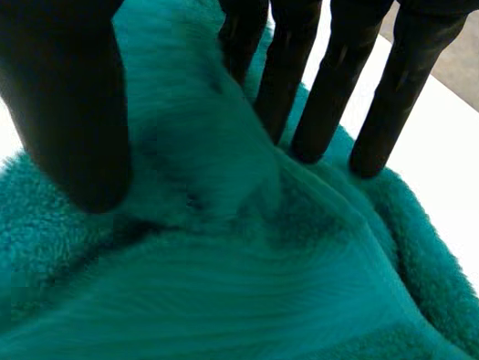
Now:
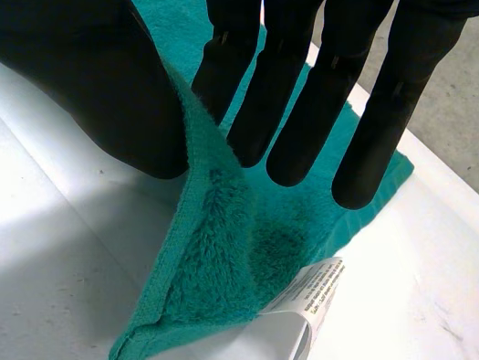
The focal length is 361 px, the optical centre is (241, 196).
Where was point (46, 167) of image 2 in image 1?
out of view
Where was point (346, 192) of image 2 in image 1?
moved
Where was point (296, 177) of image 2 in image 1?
moved
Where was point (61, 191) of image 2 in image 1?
out of view
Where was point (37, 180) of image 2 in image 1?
out of view
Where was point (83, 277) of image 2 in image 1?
out of view
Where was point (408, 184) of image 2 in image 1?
out of view
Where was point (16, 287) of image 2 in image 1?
out of view
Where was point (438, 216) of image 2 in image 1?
out of view
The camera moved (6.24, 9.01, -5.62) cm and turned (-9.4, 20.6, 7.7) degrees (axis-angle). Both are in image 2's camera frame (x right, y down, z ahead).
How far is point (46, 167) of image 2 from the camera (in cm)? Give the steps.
Same point in image 1: out of view, so can't triangulate
Depth ≈ 14.2 cm
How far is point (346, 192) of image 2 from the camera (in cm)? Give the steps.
Same point in image 1: it moved, so can't triangulate
Depth ≈ 12.2 cm
